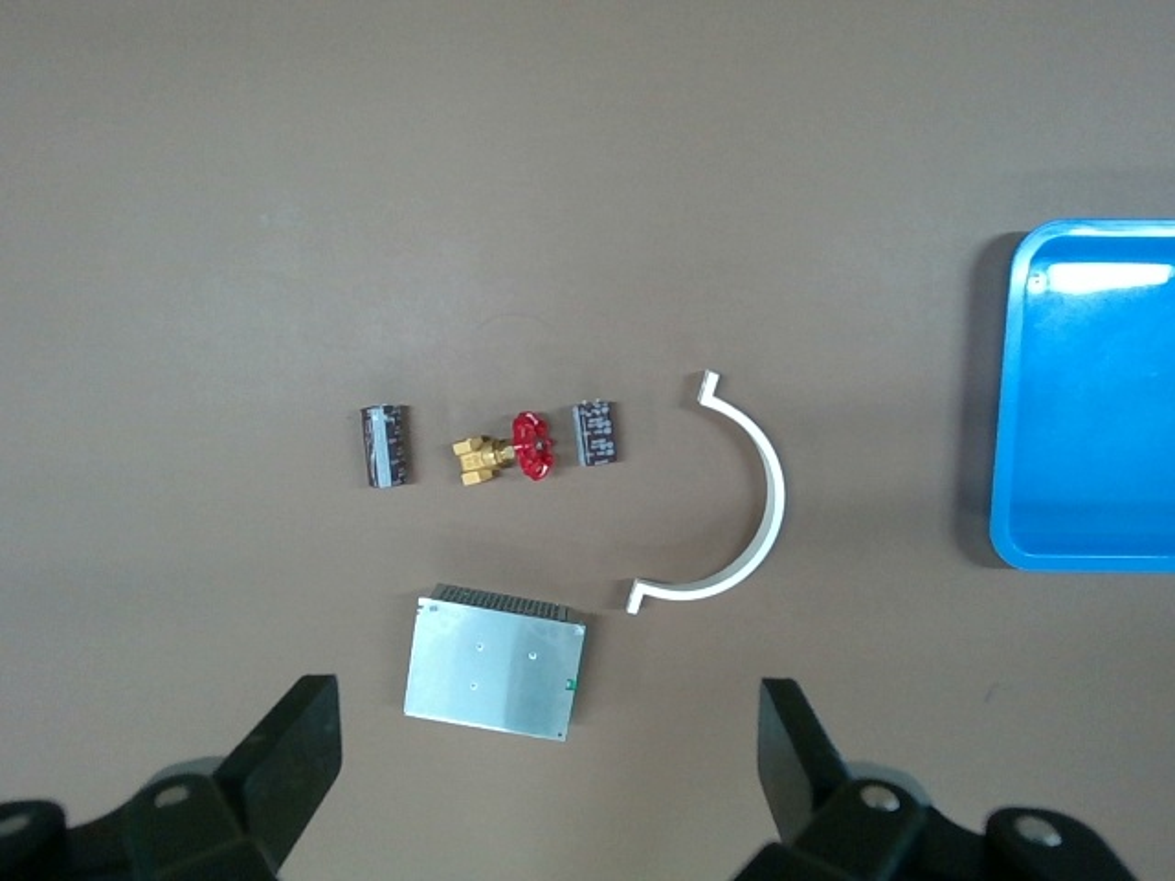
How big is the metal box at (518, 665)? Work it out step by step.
Physical size ~ 13.0 cm
Edges: (411, 647), (578, 675)
Size in the image = sqrt((578 - 411)**2 + (675 - 647)**2) = 169 px
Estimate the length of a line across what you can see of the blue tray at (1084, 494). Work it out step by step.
Physical size ~ 26.0 cm
Edges: (1082, 221), (1082, 569)
Size in the image = 569 - 221 = 348 px
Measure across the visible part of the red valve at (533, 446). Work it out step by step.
Physical size ~ 4.9 cm
Edges: (533, 413), (533, 479)
Size in the image = 479 - 413 = 66 px
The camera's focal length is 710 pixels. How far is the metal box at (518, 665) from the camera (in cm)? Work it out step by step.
Distance = focal length * physical size / size in the image = 710 * 13.0 / 169 = 54.6 cm
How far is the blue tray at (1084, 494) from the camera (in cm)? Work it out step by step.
Distance = focal length * physical size / size in the image = 710 * 26.0 / 348 = 53.0 cm
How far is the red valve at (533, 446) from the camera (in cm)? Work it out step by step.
Distance = focal length * physical size / size in the image = 710 * 4.9 / 66 = 52.7 cm
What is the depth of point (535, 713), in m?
0.55
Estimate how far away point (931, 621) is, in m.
0.58
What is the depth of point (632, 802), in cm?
60.2
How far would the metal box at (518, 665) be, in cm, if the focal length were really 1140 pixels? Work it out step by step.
Distance = focal length * physical size / size in the image = 1140 * 13.0 / 169 = 87.7 cm
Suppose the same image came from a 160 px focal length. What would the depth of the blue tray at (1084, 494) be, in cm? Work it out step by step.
Distance = focal length * physical size / size in the image = 160 * 26.0 / 348 = 12.0 cm
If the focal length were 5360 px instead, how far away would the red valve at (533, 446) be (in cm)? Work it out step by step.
Distance = focal length * physical size / size in the image = 5360 * 4.9 / 66 = 397.9 cm
